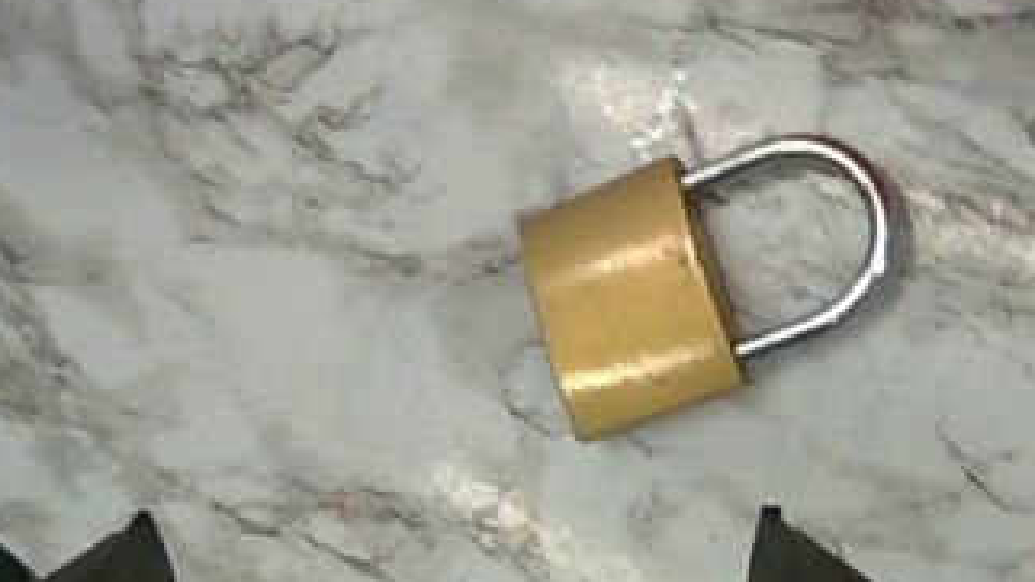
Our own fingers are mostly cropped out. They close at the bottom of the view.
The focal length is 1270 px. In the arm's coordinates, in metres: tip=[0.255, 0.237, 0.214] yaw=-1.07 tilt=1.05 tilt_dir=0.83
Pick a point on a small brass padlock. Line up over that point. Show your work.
Small brass padlock: at (621, 274)
Where the gripper would land: (865, 531)
Error right in the image ≈ -0.059 m
Error up in the image ≈ 0.070 m
Image right, in the arm's axes = (cos(yaw), sin(yaw)) = (cos(-1.07), sin(-1.07)) = (0.480, -0.877)
Image up, in the arm's axes = (-sin(yaw), cos(yaw)) = (0.877, 0.480)
Move = error right × image right + error up × image up = -0.059 × (0.480, -0.877) + 0.070 × (0.877, 0.480) = (0.033, 0.085) m
Goal = tip + move = (0.255, 0.237) + (0.033, 0.085) = (0.288, 0.322) m
Length of the move = √(0.033² + 0.085²) = 0.091 m
Lined up to begin with (within 0.02 m)? 0.091 ≥ 0.02, so no
